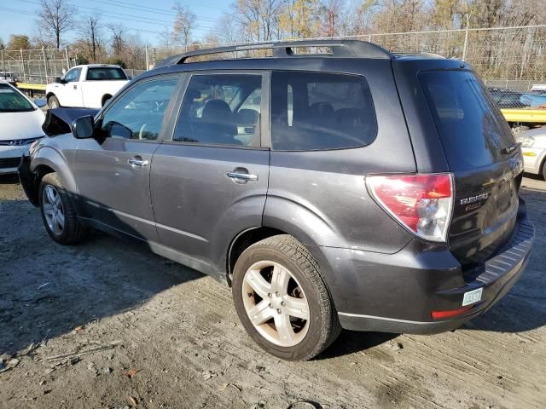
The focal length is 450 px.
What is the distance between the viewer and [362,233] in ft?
7.79

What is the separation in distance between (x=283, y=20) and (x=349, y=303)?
3877 centimetres

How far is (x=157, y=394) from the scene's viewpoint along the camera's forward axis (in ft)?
8.57

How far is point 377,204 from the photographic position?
7.60ft

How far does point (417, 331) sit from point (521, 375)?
92 centimetres

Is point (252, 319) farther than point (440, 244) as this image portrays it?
Yes

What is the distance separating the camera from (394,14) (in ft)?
72.2

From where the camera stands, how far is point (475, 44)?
36.3ft

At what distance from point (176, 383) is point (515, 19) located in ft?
69.7

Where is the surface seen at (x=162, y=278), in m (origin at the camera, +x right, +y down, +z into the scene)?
(-1.01, 0.67, 4.09)

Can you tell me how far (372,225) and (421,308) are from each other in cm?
50

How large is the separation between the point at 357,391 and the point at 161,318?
1.58 meters

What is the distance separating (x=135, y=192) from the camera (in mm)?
3715

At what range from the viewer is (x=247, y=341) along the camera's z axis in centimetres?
314

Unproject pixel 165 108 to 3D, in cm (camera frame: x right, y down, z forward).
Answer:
(-86, -77, 358)

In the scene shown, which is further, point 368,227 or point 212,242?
point 212,242

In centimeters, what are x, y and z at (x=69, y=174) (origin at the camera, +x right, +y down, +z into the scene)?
(-202, -30, 445)

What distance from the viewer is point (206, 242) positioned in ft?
10.6

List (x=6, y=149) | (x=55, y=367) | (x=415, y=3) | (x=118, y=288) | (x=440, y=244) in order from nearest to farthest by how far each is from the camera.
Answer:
(x=440, y=244) < (x=55, y=367) < (x=118, y=288) < (x=6, y=149) < (x=415, y=3)

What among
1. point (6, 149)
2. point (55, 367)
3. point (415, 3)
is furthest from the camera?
point (415, 3)

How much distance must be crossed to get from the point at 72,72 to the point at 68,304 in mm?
15799

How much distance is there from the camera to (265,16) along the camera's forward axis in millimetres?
39344

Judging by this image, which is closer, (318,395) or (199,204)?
(318,395)
